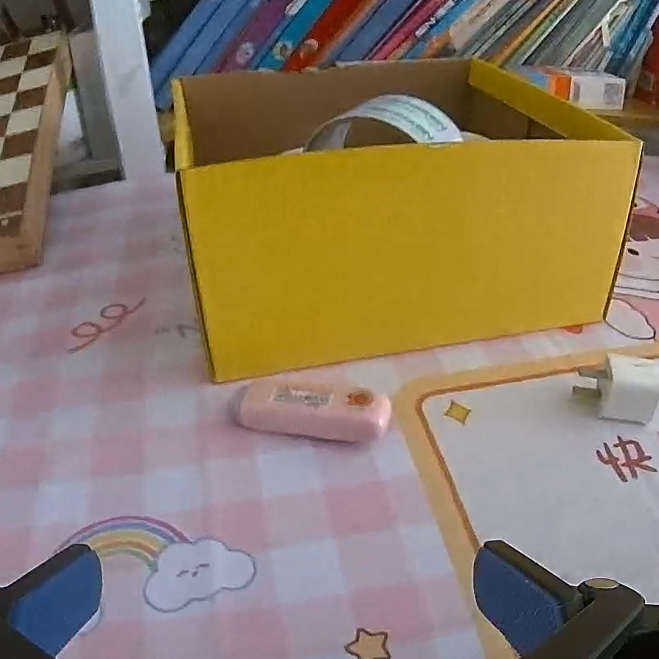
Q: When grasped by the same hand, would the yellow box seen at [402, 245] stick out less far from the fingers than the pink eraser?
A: no
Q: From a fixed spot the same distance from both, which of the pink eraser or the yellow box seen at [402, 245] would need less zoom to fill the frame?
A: the yellow box
